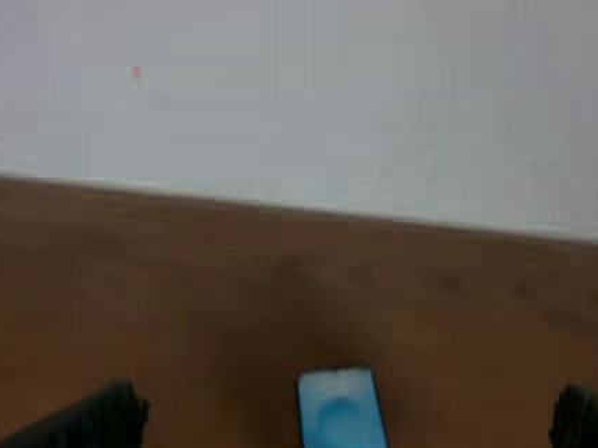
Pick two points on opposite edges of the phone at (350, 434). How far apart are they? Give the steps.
True size ≈ 7.4 cm
Edges: (301, 439), (384, 432)
Size in pixels = sqrt((384 - 301)^2 + (439 - 432)^2) = 83 px
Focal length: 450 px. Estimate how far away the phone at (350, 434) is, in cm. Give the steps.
Distance = focal length * true size / size in pixels = 450 * 7.4 / 83 = 40.1 cm
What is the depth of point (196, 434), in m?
0.391
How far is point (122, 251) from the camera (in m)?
0.516
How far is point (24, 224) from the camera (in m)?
0.524
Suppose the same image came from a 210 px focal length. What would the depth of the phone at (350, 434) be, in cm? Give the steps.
Distance = focal length * true size / size in pixels = 210 * 7.4 / 83 = 18.7 cm
